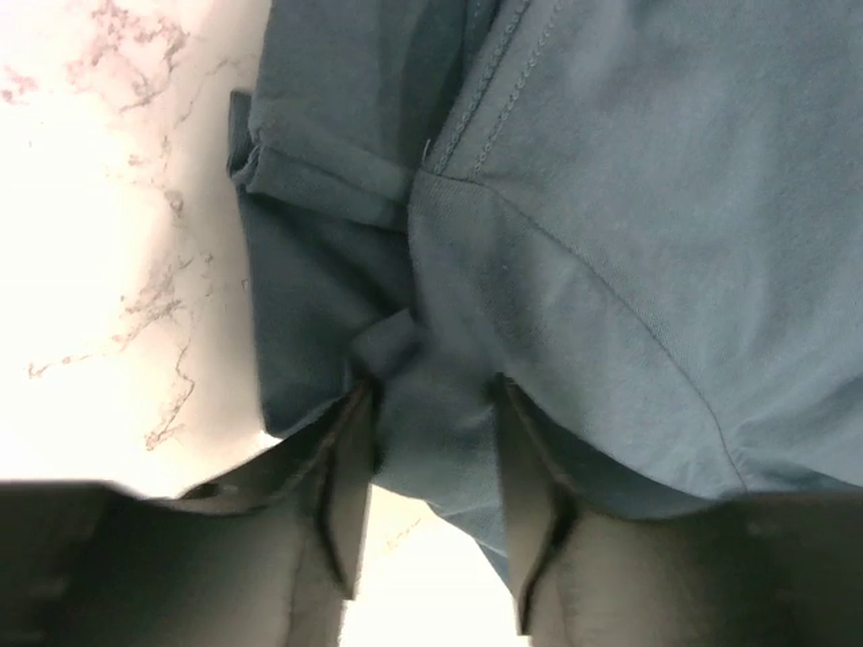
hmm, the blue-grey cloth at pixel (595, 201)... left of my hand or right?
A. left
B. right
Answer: B
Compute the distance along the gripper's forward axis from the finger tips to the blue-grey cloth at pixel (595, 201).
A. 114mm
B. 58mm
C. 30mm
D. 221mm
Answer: C
